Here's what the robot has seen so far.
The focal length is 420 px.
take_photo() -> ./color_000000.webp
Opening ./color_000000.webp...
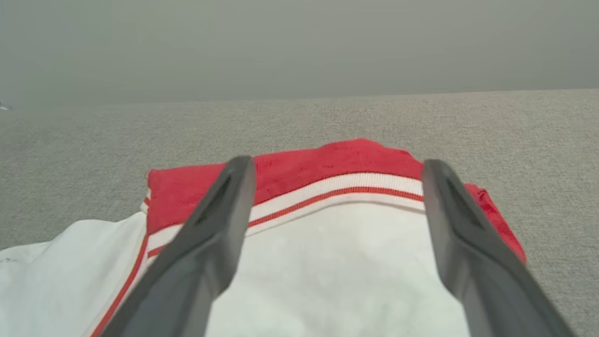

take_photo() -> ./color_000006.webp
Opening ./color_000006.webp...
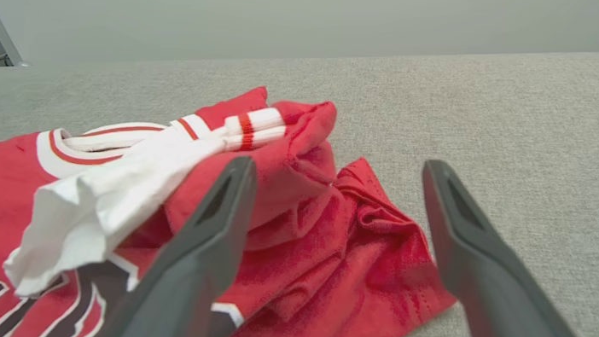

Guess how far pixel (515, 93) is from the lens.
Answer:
30.8 cm
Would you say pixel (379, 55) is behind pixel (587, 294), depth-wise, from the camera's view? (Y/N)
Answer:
Y
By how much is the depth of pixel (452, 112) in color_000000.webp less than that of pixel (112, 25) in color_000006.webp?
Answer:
30.1 cm
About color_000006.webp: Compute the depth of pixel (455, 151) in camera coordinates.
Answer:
26.0 cm
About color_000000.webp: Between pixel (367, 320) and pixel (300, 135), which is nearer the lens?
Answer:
pixel (367, 320)
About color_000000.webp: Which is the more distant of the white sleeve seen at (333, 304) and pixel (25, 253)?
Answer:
pixel (25, 253)
